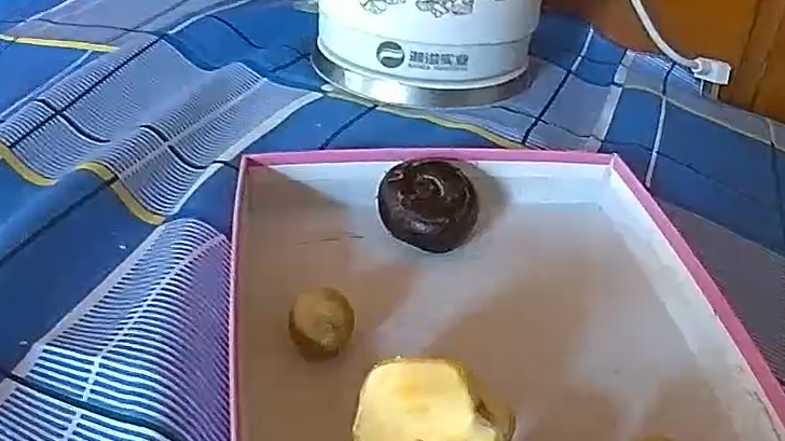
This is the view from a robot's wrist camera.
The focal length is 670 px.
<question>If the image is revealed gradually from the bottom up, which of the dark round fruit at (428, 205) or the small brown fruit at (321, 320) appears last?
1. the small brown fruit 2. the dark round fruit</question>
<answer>2</answer>
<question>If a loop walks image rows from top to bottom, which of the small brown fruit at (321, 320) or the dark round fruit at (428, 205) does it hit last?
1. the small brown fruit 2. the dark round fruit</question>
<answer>1</answer>
